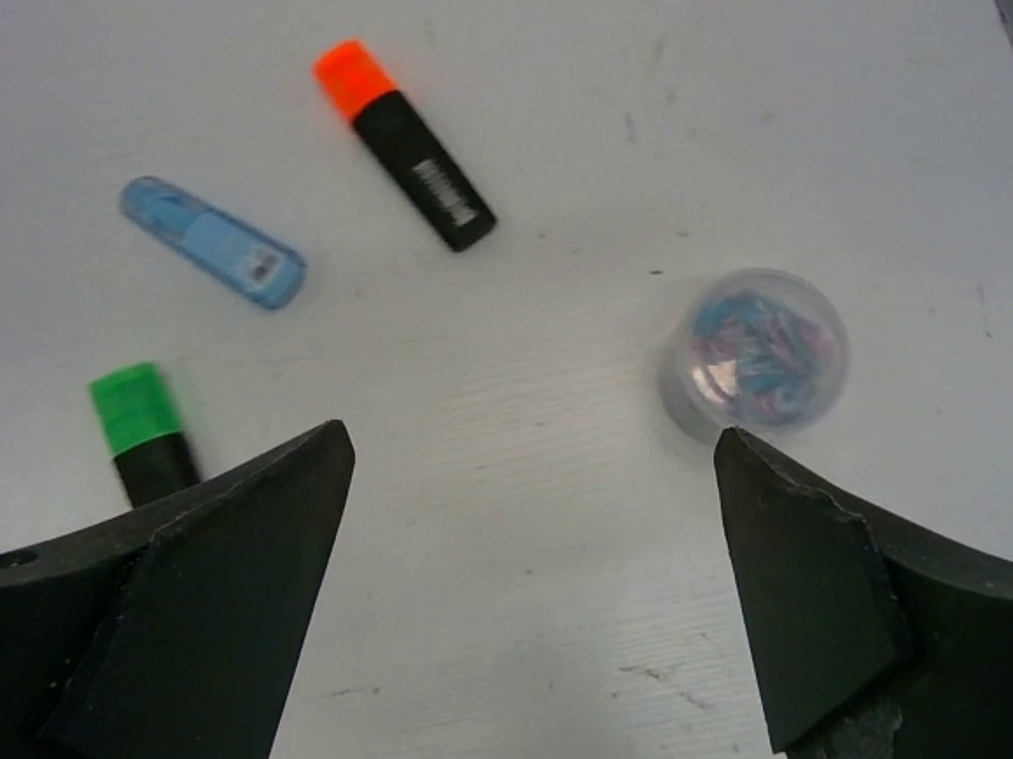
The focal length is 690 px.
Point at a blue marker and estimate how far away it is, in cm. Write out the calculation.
Position in the image: (210, 240)
Edges: (122, 190), (299, 291)
Apparent size = sqrt((299 - 122)^2 + (291 - 190)^2) = 204 px
Actual size: about 8.8 cm
Distance = focal length * actual size / apparent size = 690 * 8.8 / 204 = 29.8 cm
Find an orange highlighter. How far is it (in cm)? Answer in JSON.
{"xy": [403, 146], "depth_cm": 28.8}
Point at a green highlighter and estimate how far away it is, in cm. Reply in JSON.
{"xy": [140, 429], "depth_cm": 26.2}
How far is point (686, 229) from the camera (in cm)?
29.9
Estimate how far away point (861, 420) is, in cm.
28.4
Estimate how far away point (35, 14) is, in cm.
31.3
